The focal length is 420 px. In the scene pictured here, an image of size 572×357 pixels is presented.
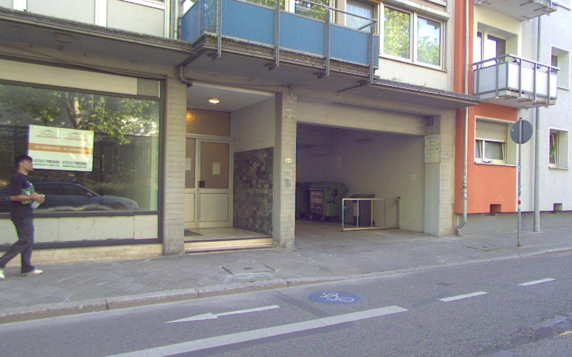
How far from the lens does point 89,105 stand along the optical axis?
908 cm

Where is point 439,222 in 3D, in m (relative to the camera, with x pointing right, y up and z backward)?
(4.40, -1.21, -12.21)

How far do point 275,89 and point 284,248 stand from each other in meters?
3.40

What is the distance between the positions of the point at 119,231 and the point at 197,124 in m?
4.00

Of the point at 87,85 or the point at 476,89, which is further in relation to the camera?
the point at 476,89

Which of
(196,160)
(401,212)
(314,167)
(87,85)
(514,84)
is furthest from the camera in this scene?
(314,167)

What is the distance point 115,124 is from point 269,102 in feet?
17.4

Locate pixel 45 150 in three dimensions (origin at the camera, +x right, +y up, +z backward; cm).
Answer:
(-413, 46, -721)

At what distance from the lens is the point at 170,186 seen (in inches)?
322

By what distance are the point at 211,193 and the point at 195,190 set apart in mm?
456

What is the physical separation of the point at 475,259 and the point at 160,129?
7018 millimetres

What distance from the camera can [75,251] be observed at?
740 cm

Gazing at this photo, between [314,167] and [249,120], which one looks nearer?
[249,120]

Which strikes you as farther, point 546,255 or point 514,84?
point 514,84

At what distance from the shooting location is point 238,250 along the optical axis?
8.60 metres

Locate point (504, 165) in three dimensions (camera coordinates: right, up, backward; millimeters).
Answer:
(6926, 411, -13571)

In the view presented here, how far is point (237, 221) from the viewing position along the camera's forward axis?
37.9ft

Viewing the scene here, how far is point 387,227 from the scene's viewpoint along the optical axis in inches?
508

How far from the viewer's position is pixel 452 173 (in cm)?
1247

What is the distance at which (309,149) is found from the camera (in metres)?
17.3

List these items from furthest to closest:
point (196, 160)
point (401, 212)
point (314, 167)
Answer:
1. point (314, 167)
2. point (401, 212)
3. point (196, 160)

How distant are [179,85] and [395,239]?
6.50 m

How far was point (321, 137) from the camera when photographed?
16387mm
